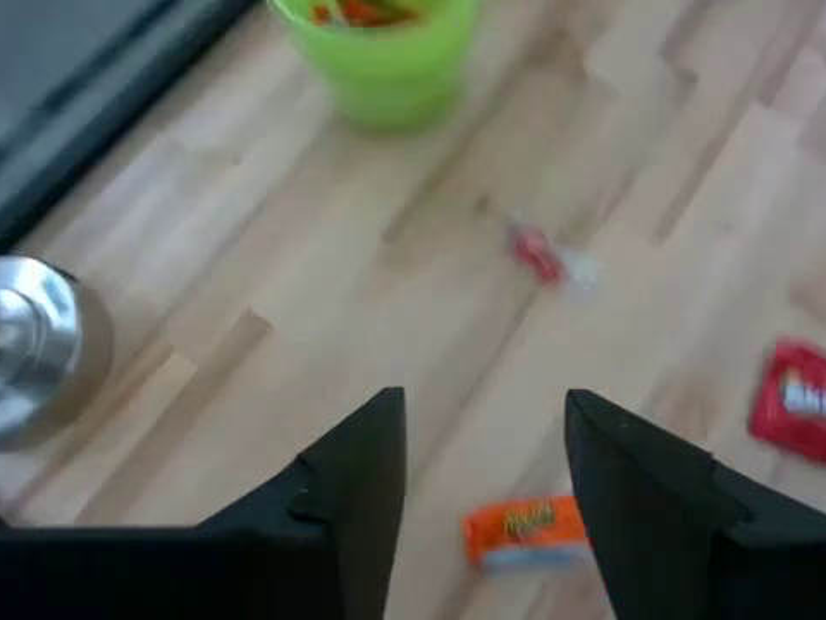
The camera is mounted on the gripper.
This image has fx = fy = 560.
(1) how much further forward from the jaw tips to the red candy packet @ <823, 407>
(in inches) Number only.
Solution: 8
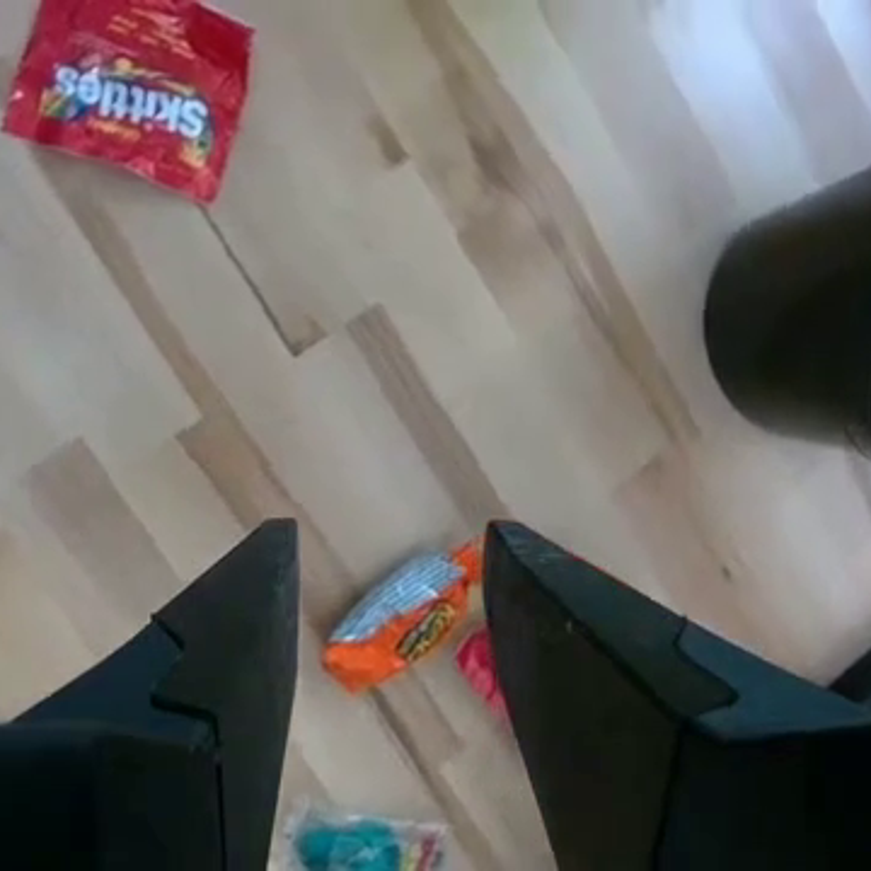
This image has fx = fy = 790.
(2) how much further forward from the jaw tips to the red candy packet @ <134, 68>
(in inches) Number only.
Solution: 9
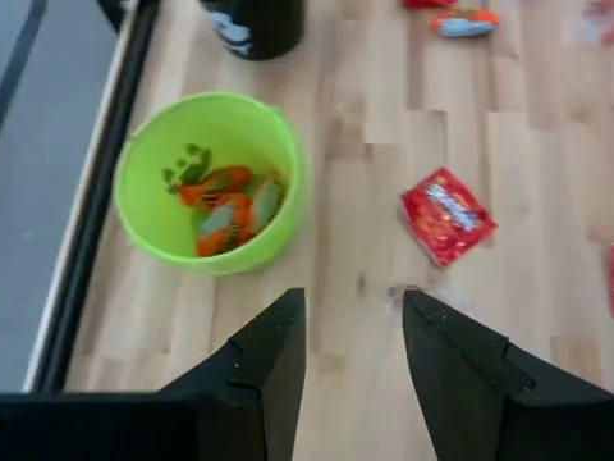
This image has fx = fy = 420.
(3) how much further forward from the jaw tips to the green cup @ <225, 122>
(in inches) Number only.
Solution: 11
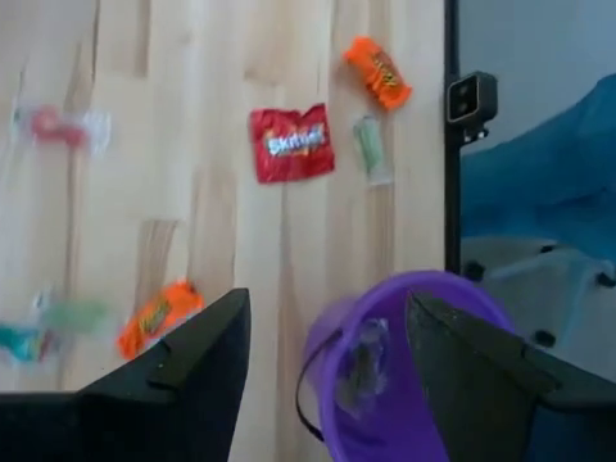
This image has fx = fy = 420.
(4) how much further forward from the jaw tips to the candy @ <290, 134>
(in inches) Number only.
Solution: 12
